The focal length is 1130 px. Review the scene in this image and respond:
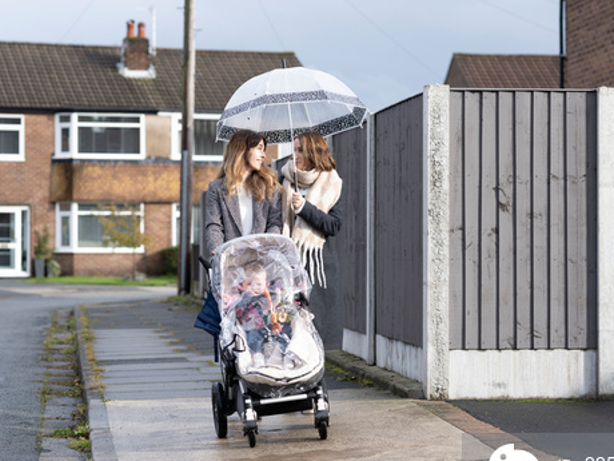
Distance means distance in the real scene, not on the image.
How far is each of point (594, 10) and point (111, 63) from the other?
26.0 meters

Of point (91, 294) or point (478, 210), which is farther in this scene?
point (91, 294)

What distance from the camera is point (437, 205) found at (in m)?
7.75

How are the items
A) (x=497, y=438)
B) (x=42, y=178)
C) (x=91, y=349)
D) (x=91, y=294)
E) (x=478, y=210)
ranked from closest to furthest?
1. (x=497, y=438)
2. (x=478, y=210)
3. (x=91, y=349)
4. (x=91, y=294)
5. (x=42, y=178)

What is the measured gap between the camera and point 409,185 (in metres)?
8.24

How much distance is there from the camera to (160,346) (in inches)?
485

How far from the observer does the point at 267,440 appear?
21.6ft

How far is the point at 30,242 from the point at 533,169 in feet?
108

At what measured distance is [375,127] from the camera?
922cm

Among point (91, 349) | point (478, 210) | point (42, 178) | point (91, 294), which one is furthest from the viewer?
point (42, 178)

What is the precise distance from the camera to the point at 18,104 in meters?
38.3

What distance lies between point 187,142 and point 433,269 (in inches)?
567

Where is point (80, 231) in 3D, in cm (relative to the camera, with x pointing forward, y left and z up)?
(3903, 789, -5)

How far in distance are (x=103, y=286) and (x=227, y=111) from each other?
25.9 m

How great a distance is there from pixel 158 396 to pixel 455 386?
7.38ft

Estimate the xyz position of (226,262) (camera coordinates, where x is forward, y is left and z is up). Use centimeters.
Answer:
(650, 47, -18)

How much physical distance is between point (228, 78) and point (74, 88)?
5.76 meters

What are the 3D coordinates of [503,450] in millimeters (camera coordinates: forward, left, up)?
(5810, -1004, -1124)

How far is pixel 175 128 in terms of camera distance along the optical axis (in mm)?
39617

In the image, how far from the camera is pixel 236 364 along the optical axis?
619 centimetres

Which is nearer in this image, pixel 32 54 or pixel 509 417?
pixel 509 417

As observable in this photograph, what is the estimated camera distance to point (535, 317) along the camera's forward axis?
789 cm
